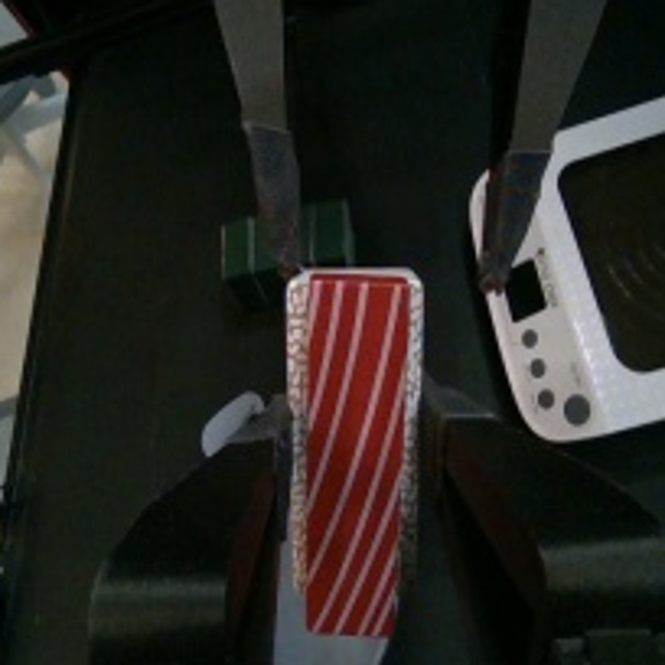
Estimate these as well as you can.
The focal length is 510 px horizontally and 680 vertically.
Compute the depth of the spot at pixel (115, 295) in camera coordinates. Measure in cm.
about 43 centimeters
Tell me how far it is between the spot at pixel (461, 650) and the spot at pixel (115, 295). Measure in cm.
about 34 centimeters
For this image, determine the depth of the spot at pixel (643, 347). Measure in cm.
about 28 centimeters
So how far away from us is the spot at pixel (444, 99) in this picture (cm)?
about 41 centimeters
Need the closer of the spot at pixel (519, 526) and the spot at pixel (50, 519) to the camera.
the spot at pixel (519, 526)
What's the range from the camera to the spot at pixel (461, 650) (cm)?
about 27 centimeters
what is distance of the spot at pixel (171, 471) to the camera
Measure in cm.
about 36 centimeters
